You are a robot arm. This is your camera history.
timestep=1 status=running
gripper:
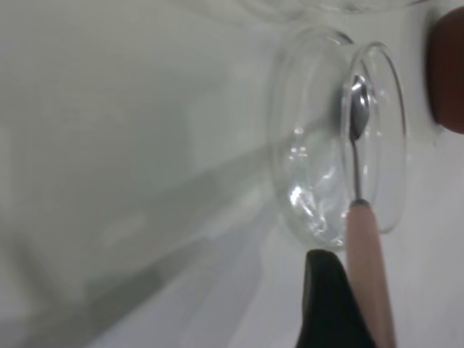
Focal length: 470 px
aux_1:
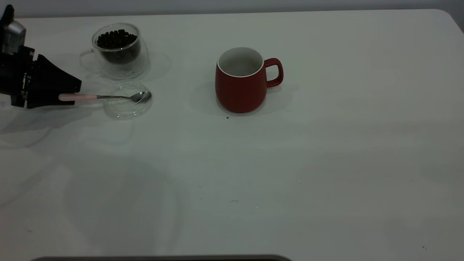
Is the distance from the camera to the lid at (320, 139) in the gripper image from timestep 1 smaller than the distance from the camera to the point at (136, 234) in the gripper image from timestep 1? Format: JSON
{"estimate": false}
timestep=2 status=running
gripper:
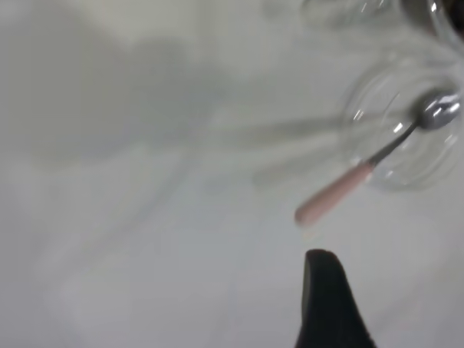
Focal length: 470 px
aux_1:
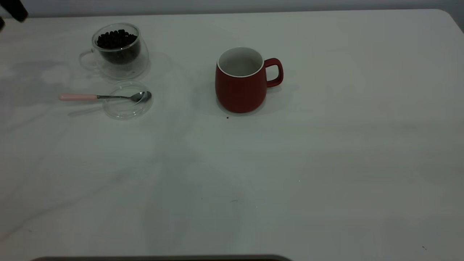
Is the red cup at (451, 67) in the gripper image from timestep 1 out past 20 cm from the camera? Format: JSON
{"estimate": true}
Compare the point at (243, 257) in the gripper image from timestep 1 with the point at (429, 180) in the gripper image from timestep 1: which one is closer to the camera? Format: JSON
{"estimate": "point at (243, 257) in the gripper image from timestep 1"}
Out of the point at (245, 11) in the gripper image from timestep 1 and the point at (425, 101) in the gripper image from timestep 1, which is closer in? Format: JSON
{"estimate": "point at (245, 11) in the gripper image from timestep 1"}
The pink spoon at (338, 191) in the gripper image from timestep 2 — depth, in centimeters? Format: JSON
{"estimate_cm": 28.3}
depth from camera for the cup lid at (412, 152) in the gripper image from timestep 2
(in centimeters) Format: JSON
{"estimate_cm": 32.7}
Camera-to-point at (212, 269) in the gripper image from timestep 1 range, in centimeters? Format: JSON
{"estimate_cm": 14.6}
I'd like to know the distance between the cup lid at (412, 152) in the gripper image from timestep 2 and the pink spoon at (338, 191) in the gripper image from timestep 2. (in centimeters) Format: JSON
{"estimate_cm": 7.9}
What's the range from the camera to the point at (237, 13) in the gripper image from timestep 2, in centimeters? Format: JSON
{"estimate_cm": 25.4}
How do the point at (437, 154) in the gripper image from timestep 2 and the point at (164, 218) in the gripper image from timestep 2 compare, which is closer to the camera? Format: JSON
{"estimate": "point at (164, 218) in the gripper image from timestep 2"}
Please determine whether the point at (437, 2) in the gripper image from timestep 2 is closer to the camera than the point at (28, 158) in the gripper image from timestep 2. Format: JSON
{"estimate": false}
